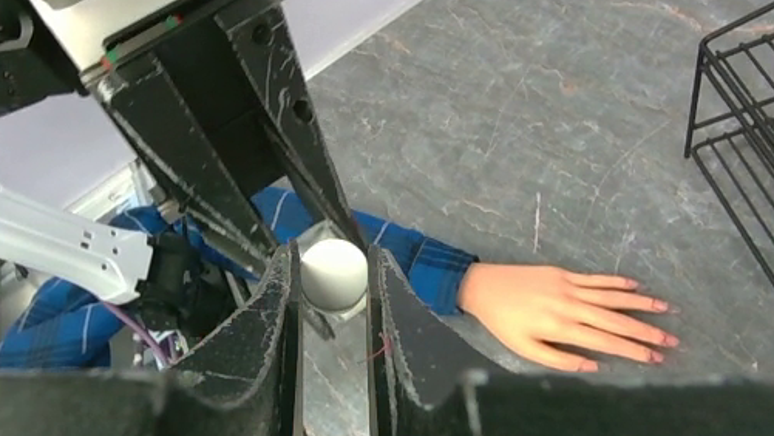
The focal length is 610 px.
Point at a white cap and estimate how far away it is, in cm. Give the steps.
Location: (336, 266)
Edges: (334, 238), (334, 313)
Apparent span = 313 - 238 = 75 px
Actual span ≈ 1.6 cm
Distance from the camera = focal length × actual span / apparent span = 610 × 1.6 / 75 = 13.0 cm
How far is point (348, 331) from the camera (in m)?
0.642
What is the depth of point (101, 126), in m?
0.855
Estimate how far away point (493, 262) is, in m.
0.618
